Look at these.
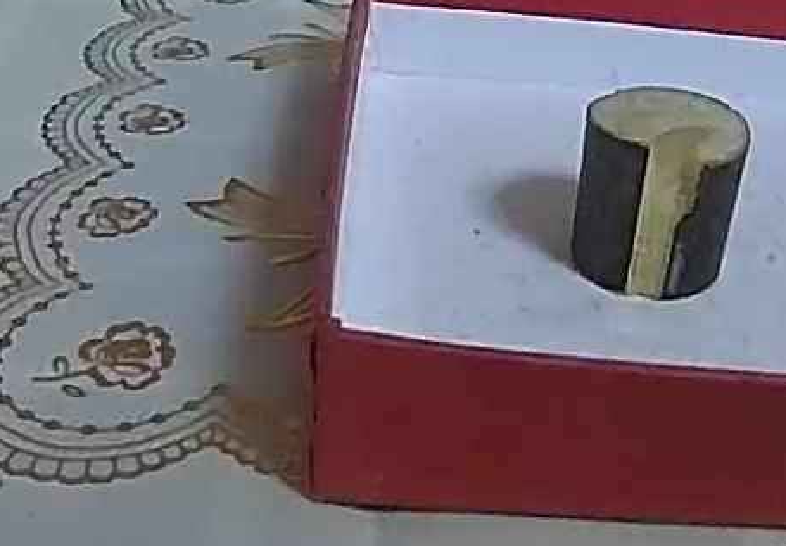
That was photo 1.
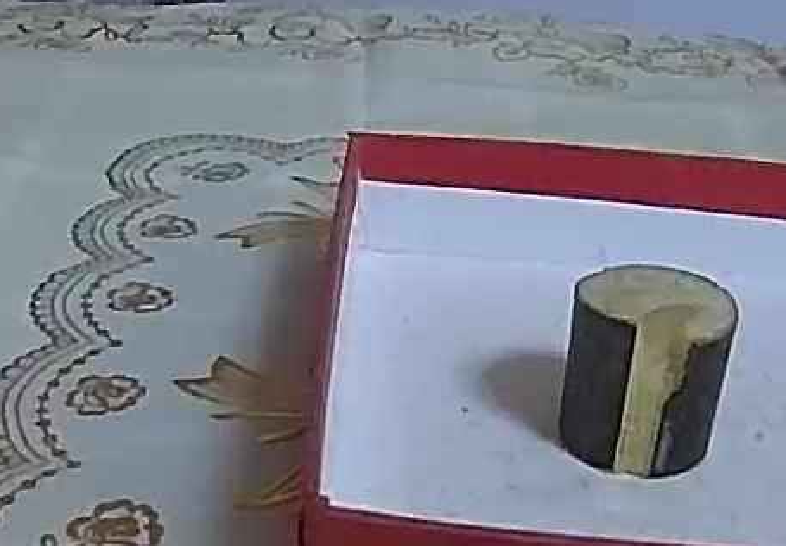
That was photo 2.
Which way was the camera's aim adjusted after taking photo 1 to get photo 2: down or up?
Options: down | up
up
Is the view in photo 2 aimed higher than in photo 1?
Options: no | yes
yes
